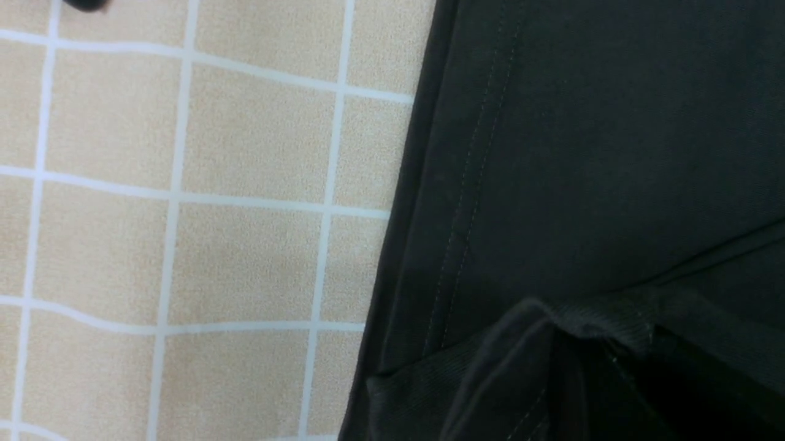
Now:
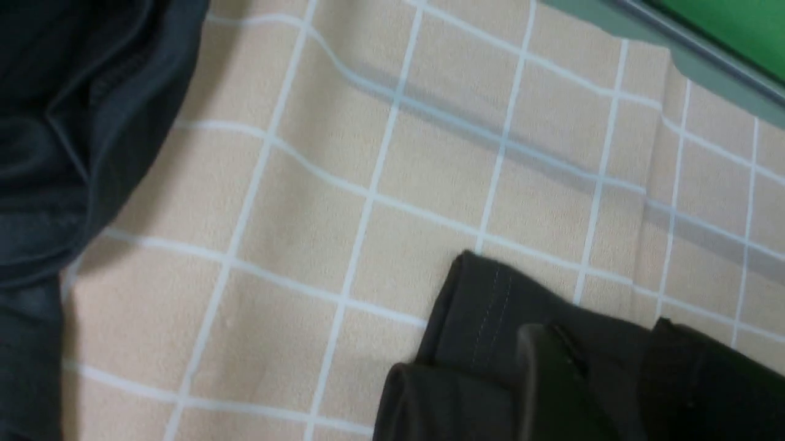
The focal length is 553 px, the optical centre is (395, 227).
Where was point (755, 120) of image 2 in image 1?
out of view
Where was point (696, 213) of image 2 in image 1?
out of view
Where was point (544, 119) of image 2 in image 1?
out of view
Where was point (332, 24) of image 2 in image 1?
out of view
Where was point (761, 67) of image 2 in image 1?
out of view
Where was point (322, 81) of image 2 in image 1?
out of view
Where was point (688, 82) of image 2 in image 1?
out of view
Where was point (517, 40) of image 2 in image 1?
out of view
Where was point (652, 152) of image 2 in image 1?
out of view
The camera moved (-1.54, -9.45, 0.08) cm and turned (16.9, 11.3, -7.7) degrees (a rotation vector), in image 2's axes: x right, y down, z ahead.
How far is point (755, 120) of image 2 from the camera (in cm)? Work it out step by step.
Same point in image 1: out of view, so can't triangulate
Estimated depth ≈ 29.9 cm
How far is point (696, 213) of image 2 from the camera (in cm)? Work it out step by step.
Same point in image 1: out of view, so can't triangulate
Estimated depth ≈ 27.5 cm
